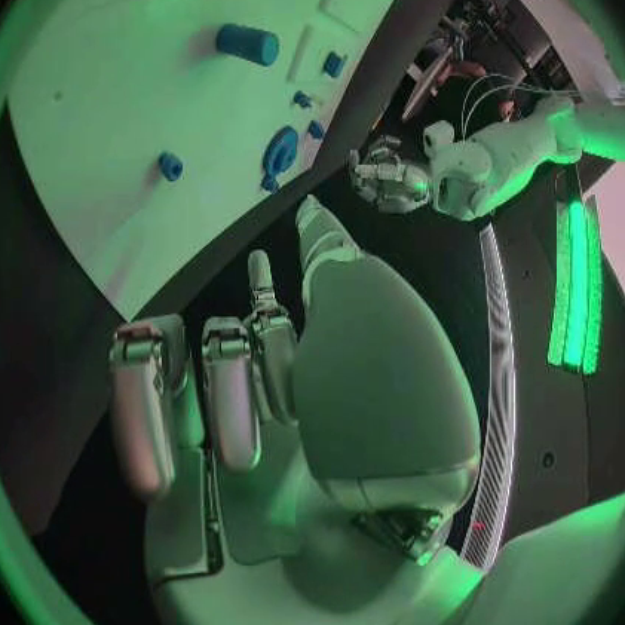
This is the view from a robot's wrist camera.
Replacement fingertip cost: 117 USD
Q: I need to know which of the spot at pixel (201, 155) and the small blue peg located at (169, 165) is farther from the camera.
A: The spot at pixel (201, 155).
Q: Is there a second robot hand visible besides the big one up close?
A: Yes, there's another one toward the upper right.
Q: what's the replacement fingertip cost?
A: The replacement fingertip costs 117 USD.
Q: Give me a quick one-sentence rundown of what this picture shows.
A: A fisheye view, tinted green, of a robot hand in the foreground, with several blue parts on a pale surface at the upper left and a second robot arm and hand at the upper right.
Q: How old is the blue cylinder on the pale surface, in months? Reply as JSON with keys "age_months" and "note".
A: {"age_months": null, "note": "Can't tell the cylinder's age from a photo."}
